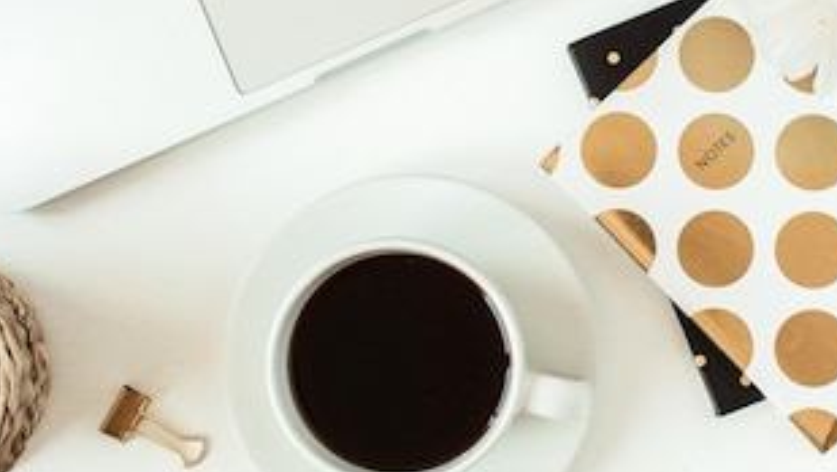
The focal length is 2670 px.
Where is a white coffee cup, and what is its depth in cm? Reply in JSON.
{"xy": [404, 367], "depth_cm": 97.2}
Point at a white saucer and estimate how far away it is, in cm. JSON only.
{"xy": [540, 326], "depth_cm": 100.1}
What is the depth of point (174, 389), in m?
1.017
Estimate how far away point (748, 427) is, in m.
1.009
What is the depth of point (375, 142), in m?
1.018
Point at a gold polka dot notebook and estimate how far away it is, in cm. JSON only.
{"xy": [778, 223], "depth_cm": 100.5}
